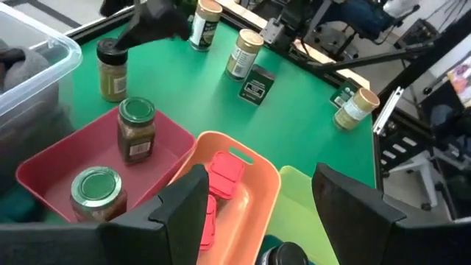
### To line up with the gripper, should the herb jar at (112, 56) travel right or left across the picture?
Right

### Should the robot move its gripper left or right to get away from the green lid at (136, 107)?
Right

### Hey, in this wrist-cam shot, is the green lid down or up from the herb jar?
Down

